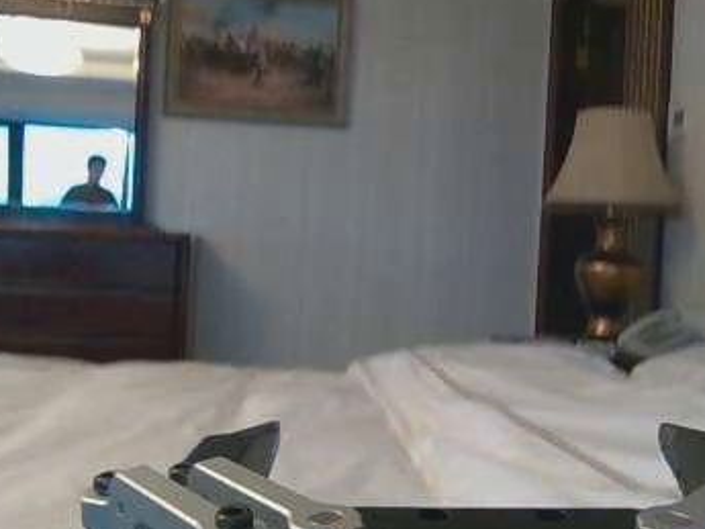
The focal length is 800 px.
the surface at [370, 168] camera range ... 362cm
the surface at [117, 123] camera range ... 346cm
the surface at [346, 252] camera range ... 362cm
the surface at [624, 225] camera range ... 241cm
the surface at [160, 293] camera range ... 305cm
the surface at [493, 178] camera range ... 368cm
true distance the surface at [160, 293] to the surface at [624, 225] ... 169cm
